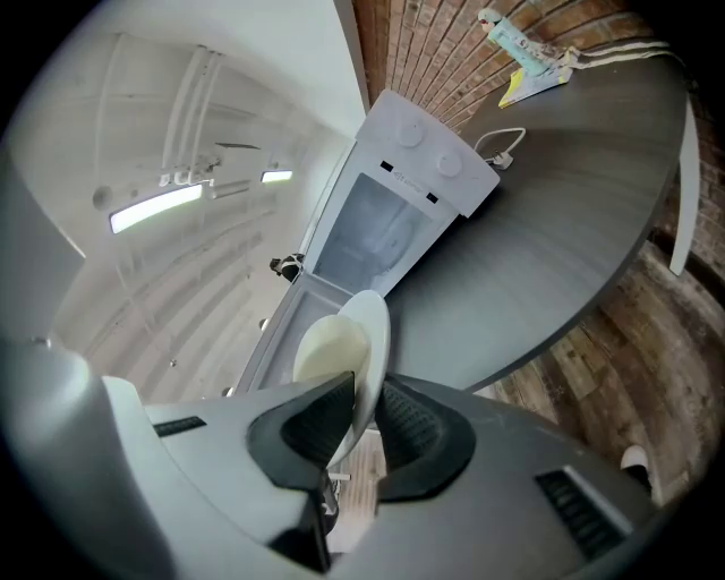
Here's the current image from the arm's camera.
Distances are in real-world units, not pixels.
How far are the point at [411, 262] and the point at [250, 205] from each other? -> That's roughly 15.8 ft.
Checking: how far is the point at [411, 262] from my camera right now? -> I'd say 1.3 ft.
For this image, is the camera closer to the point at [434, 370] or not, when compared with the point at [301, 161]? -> Yep.
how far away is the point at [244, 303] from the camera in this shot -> It's 16.6 ft away.
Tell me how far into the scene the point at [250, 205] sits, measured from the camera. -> The depth is 11.8 ft.
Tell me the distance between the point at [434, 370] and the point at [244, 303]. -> My estimate is 20.9 ft.
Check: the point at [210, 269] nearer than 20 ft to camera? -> Yep.
